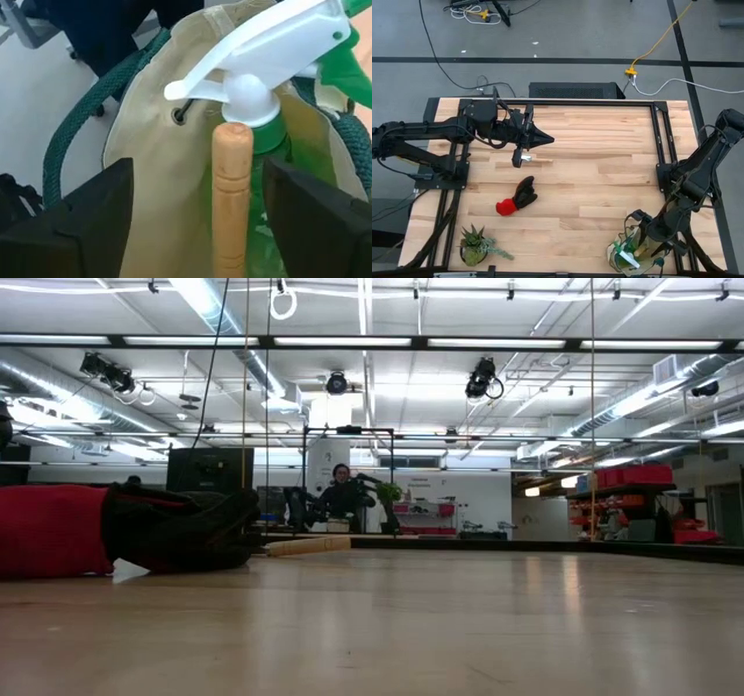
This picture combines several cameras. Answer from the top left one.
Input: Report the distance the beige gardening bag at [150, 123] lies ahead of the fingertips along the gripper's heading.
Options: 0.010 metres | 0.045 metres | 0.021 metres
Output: 0.045 metres
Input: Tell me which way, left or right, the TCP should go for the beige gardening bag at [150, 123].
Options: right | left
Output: left
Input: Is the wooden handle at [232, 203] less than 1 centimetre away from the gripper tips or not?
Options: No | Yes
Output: No
